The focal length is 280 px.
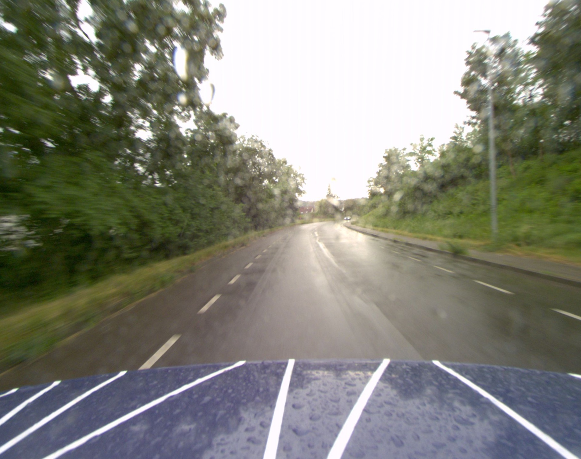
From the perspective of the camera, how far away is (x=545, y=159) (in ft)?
62.3

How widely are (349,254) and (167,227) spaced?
7448mm

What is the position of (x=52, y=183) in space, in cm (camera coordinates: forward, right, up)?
(533, -451, 87)

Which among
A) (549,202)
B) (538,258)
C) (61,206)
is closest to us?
(61,206)

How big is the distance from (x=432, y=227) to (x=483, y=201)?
3.21 metres

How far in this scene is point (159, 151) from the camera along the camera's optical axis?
8950 millimetres

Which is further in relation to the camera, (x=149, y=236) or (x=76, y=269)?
(x=149, y=236)

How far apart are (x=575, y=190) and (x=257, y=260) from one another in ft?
39.9

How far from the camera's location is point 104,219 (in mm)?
5399

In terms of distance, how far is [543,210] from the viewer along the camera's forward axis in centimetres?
1142

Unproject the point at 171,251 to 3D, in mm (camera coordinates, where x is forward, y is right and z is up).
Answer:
(9534, -4033, -710)

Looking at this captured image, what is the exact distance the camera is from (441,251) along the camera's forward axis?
34.5 ft

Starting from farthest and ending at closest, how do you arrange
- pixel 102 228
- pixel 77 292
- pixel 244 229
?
pixel 244 229
pixel 77 292
pixel 102 228

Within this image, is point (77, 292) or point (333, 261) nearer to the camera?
point (77, 292)

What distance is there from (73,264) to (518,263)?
12.0 m

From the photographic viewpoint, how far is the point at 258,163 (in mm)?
25029

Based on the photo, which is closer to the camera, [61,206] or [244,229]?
[61,206]

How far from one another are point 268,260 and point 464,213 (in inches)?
527

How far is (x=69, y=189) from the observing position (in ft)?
18.3

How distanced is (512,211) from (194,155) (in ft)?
48.5

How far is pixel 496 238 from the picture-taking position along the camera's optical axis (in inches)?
406

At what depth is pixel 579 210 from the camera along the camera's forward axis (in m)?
9.84

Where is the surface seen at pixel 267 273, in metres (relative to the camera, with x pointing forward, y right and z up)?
(8.41, -0.70, -1.30)
